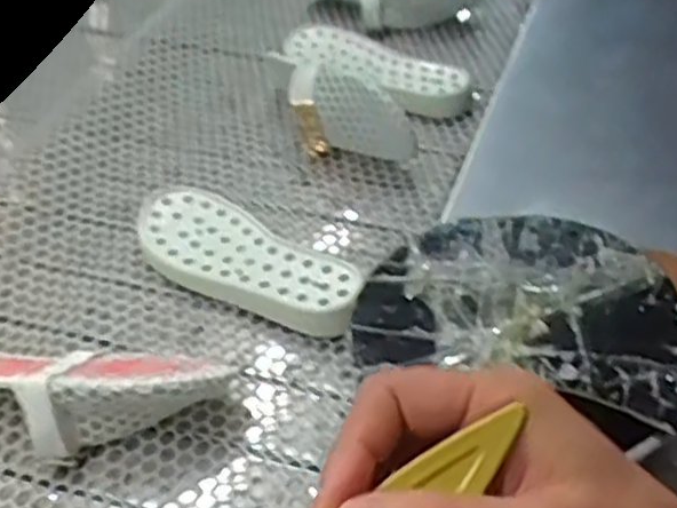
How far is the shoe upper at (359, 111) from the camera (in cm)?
82.3
